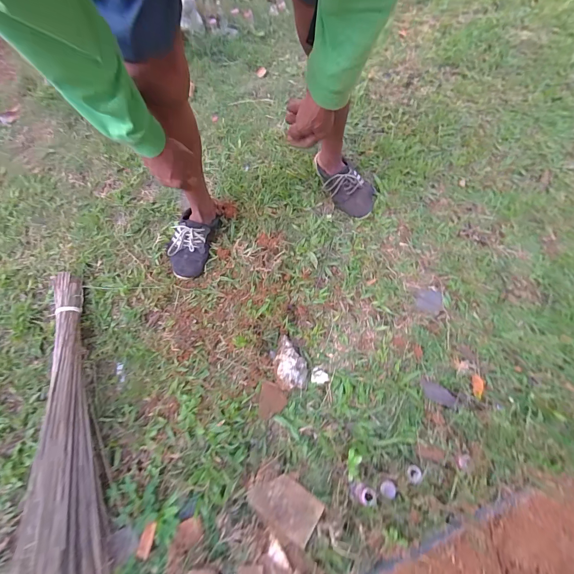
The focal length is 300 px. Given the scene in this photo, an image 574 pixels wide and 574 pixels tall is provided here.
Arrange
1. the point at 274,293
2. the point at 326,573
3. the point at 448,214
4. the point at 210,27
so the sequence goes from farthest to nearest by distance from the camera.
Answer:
the point at 210,27 → the point at 448,214 → the point at 274,293 → the point at 326,573

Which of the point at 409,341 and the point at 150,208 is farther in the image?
the point at 150,208

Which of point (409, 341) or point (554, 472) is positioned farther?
point (409, 341)

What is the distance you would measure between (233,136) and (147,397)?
83.2 cm

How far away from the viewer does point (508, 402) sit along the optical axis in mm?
688

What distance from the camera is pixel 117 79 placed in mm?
378

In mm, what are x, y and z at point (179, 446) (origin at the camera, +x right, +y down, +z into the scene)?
(-234, 345, 657)

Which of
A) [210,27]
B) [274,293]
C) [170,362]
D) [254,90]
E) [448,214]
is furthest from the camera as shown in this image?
[210,27]

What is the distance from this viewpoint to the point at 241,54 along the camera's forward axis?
3.920ft

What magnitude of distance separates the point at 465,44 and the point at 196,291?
4.215 ft

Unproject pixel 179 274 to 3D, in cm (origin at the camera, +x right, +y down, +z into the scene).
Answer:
(-28.2, -3.3, 79.6)

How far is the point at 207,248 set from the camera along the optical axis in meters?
0.839

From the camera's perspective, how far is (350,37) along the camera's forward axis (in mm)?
366

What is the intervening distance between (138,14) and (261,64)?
3.105ft

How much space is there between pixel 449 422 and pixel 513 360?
22.3cm

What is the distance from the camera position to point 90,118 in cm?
41.0

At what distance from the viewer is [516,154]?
0.938m

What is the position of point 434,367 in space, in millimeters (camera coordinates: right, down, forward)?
(363, 199, 747)

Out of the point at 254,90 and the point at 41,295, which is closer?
the point at 41,295

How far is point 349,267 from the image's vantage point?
86.3cm

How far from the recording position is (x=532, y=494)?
576 mm

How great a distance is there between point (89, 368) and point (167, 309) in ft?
0.721

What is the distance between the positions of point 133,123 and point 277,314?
0.501 meters
